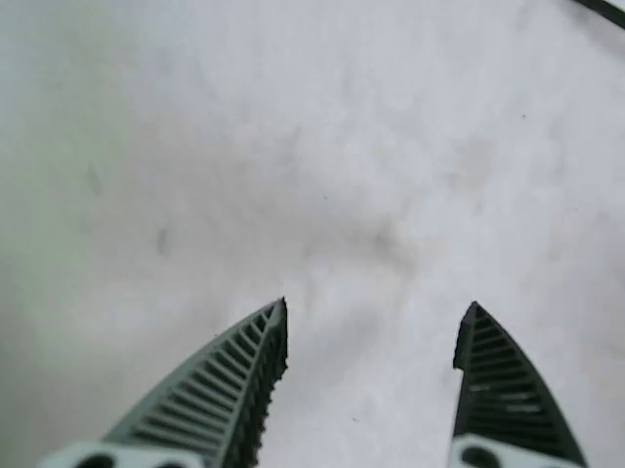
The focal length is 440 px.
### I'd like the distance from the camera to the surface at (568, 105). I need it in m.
0.144 m

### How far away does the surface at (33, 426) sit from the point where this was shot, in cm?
16.2 cm

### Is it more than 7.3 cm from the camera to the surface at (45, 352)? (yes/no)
Yes

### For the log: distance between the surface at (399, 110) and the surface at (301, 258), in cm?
6.0 cm

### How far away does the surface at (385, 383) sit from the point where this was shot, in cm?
15.5 cm

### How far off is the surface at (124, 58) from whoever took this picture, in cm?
15.0 cm

